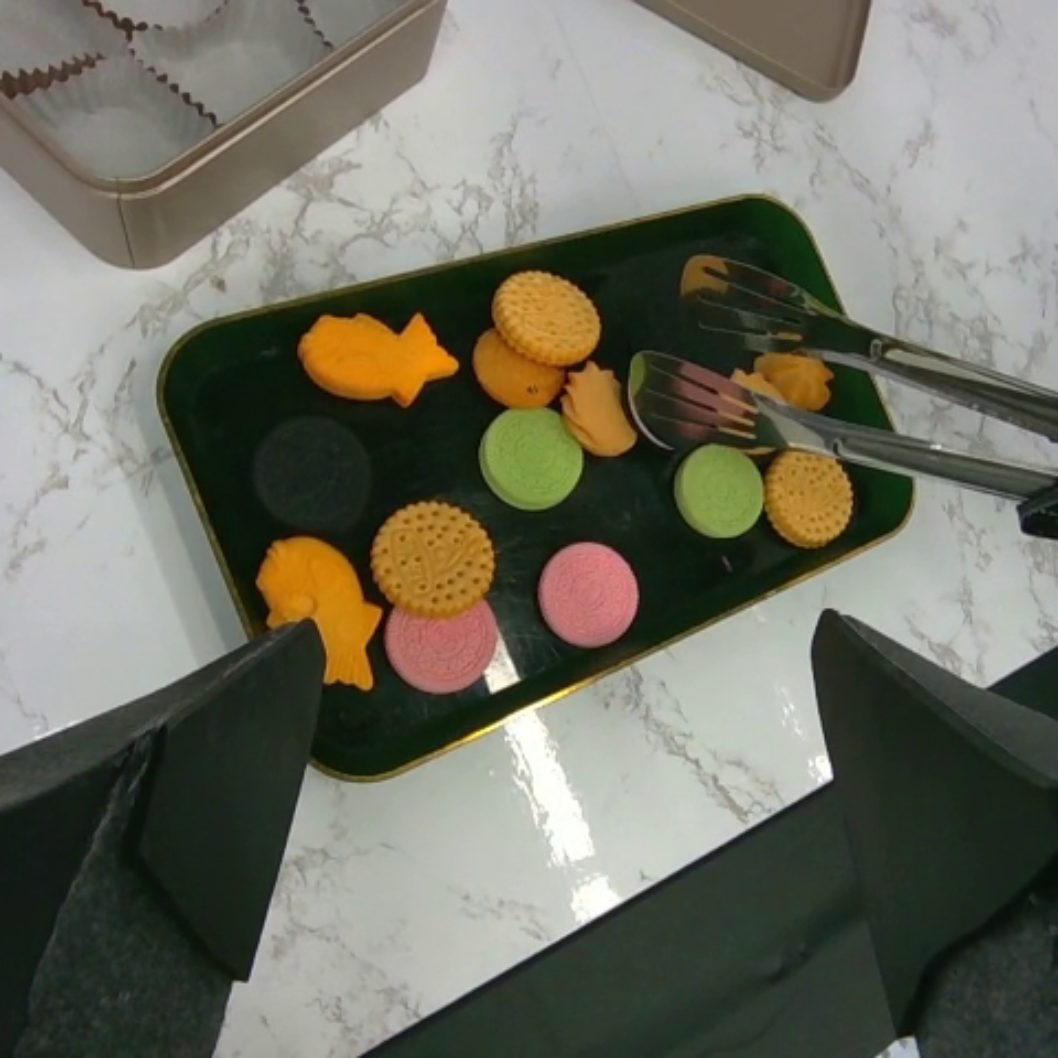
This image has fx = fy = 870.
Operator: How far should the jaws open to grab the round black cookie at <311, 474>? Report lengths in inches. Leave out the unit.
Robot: 1.8
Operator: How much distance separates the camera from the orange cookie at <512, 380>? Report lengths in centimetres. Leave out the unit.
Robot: 36.5
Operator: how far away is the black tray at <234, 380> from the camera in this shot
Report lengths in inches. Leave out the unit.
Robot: 13.2
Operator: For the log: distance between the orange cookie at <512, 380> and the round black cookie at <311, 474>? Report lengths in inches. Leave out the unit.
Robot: 3.6
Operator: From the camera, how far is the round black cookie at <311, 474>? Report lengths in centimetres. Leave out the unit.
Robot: 32.9
